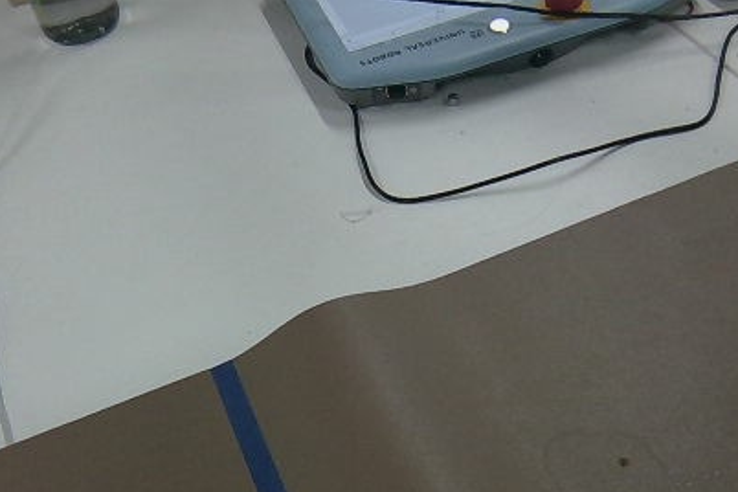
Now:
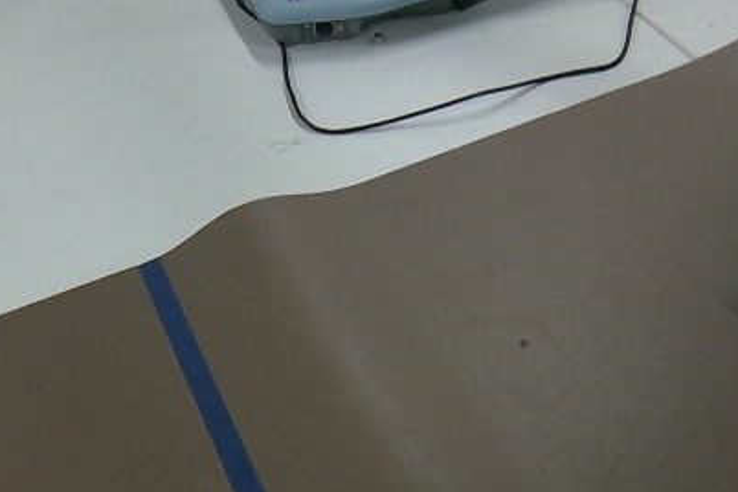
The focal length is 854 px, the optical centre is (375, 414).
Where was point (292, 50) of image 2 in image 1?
[364, 112]
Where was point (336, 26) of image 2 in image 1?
[409, 89]
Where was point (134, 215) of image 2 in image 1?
[205, 290]
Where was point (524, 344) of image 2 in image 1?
[624, 462]
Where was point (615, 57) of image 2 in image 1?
[703, 115]
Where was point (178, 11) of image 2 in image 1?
[249, 75]
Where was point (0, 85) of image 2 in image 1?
[73, 154]
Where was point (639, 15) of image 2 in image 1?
[728, 69]
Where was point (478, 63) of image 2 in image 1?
[557, 124]
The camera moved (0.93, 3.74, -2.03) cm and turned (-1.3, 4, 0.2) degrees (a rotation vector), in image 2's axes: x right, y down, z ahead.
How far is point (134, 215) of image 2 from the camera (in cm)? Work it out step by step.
In image 1: (205, 290)
Lens distortion: small
Corrected for the turn = (205, 290) rotated by (1.3, -4, -0.2) degrees = (141, 269)
Shift in y = 269 − 215 = 54 px
Pixels from centre = 269 − 414 = -145 px
Depth = (focal length × move down − pixels from centre × move ahead) ÷ shift = (854 × 3.74 − (-145) × (-2.03)) ÷ 54 = (3193.96 − 294.35) ÷ 54 = 2899.61 ÷ 54 = 53.7 cm
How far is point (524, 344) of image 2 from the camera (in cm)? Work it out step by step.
In image 1: (624, 462)
Lens distortion: small
Corrected for the turn = (624, 462) rotated by (1.3, -4, -0.2) degrees = (560, 441)
Shift in y = 441 − 344 = 97 px
Pixels from centre = 441 − 414 = 27 px
Depth = (focal length × move down − pixels from centre × move ahead) ÷ shift = (854 × 3.74 − 27 × (-2.03)) ÷ 97 = (3193.96 − (-54.81)) ÷ 97 = 3248.77 ÷ 97 = 33.5 cm
